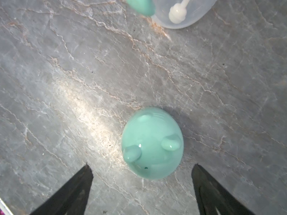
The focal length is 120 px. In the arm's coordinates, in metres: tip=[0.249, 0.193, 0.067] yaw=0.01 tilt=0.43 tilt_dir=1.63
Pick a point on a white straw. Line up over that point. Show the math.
White straw: pixel (177, 12)
Where the gripper would land: (141, 168)
Offset right in the image ≈ 0.036 m
Offset up in the image ≈ 0.144 m
Image right, in the arm's axes = (cos(yaw), sin(yaw)) = (cos(0.01), sin(0.01)) = (1.000, 0.010)
Image up, in the arm's axes = (-sin(yaw), cos(yaw)) = (-0.010, 1.000)
Move = offset right × image right + offset up × image up = 0.036 × (1.000, 0.010) + 0.144 × (-0.010, 1.000) = (0.035, 0.144) m
New position = tip + move = (0.249, 0.193) + (0.035, 0.144) = (0.284, 0.337) m
Length of the move = √(0.035² + 0.144²) = 0.148 m
Lined up before the move (within 0.02 m)? 0.148 ≥ 0.02, so no
